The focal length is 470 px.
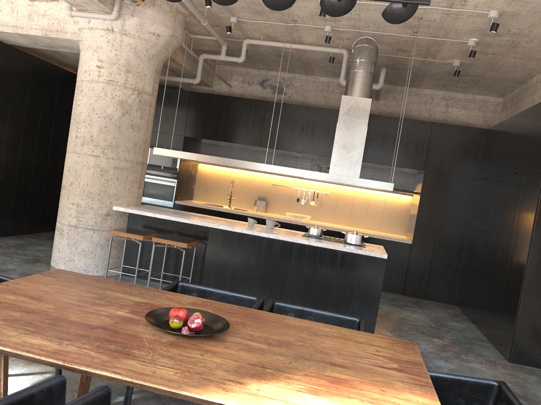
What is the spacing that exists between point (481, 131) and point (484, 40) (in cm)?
220

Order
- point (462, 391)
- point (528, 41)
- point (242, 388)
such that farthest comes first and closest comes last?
point (528, 41) → point (462, 391) → point (242, 388)

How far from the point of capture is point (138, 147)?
6397mm

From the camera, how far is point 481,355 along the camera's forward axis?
212 inches

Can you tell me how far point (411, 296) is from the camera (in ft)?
26.6

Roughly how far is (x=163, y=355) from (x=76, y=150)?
4808 mm

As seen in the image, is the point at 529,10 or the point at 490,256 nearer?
the point at 529,10

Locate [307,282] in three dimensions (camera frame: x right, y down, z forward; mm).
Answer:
(441, 960, 5676)

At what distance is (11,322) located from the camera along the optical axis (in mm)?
2154

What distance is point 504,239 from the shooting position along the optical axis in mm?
6096

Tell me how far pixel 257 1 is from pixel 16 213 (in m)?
5.31

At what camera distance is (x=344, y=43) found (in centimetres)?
704

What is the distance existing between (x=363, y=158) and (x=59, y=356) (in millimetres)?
6953

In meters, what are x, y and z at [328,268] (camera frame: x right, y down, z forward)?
(0.69, 0.79, 5.63)

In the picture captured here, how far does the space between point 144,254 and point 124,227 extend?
0.50m

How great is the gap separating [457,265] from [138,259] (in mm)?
5283

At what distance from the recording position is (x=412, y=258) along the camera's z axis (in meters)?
8.11

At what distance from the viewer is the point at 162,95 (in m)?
8.89

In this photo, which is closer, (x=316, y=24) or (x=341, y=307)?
(x=341, y=307)

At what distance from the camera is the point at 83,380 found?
2881 mm

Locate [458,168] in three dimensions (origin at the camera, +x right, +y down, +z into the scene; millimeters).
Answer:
(3168, -565, 7952)

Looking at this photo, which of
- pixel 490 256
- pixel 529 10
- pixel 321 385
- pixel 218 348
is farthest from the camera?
pixel 490 256

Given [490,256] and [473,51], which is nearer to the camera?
[473,51]
